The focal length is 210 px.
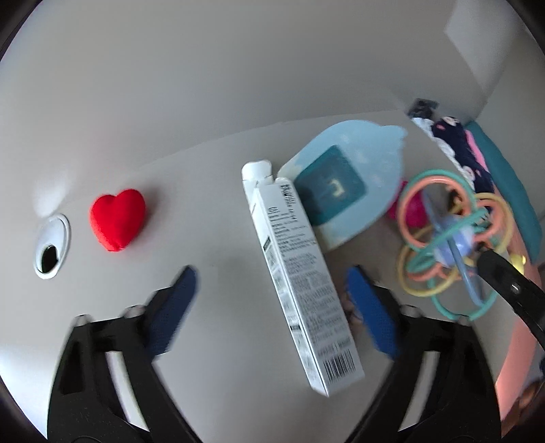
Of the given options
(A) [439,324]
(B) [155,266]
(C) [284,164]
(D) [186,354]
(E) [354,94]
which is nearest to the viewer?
(A) [439,324]

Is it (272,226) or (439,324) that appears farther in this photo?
(272,226)

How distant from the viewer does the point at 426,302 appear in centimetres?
14.6

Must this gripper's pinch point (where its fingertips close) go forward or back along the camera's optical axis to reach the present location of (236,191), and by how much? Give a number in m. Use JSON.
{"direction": "forward", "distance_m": 0.041}

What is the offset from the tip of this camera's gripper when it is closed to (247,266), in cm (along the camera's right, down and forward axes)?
(-1.7, -0.1, 1.2)

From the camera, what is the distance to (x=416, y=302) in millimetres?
145

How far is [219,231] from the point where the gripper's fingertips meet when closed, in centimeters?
5.1

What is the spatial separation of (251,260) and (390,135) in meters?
0.127

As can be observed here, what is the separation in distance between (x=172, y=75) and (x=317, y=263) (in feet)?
0.561

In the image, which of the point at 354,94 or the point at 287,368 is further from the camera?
the point at 354,94

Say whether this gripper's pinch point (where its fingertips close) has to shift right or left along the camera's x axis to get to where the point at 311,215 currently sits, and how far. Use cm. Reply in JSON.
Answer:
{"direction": "right", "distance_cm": 2.8}

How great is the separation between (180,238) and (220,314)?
2.43 inches

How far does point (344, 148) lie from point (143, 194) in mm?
165

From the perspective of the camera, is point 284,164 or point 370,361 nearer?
point 370,361

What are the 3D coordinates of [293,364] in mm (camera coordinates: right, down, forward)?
(13, 95, 113)

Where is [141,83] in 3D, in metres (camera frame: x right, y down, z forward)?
(-0.097, -0.100, 0.110)

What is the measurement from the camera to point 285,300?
0.123 meters

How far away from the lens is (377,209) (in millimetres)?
120

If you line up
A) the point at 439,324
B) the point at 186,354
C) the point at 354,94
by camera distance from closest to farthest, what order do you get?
the point at 439,324
the point at 186,354
the point at 354,94

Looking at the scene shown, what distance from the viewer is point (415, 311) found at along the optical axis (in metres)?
0.066

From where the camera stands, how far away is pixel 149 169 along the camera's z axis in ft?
0.551

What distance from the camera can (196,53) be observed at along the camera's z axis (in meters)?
0.115

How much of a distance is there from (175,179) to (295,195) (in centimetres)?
10.4

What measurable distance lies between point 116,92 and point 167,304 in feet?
0.489

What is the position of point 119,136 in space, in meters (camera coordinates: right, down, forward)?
(-0.128, -0.068, 0.131)

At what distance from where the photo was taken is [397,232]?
0.178m

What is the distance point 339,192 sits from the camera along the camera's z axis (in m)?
0.139
